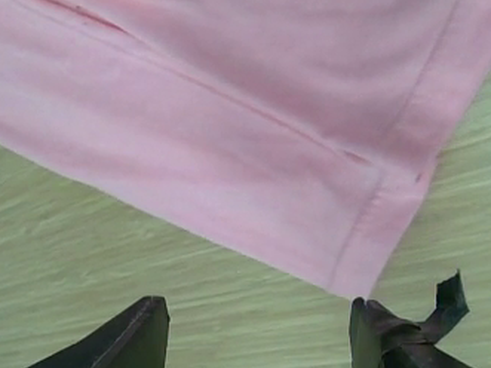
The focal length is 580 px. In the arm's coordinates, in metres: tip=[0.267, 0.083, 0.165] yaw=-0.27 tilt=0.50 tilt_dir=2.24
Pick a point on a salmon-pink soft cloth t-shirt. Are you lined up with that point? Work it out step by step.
Salmon-pink soft cloth t-shirt: pixel (251, 58)
Spot straight below the gripper: (396, 108)
Error right in the image: about -0.072 m
Error up in the image: about 0.014 m
Image right, in the arm's axes = (cos(yaw), sin(yaw)) = (cos(-0.27), sin(-0.27)) = (0.964, -0.267)
Image up, in the arm's axes = (-sin(yaw), cos(yaw)) = (0.267, 0.964)
Move = error right * image right + error up * image up = -0.072 * (0.964, -0.267) + 0.014 * (0.267, 0.964) = (-0.066, 0.033) m
Target = tip + move = (0.267, 0.083) + (-0.066, 0.033) = (0.201, 0.116) m
Length of the move = sqrt((-0.066)^2 + 0.033^2) = 0.074 m
Lined up (within 0.02 m)? 0.074 >= 0.02, so no
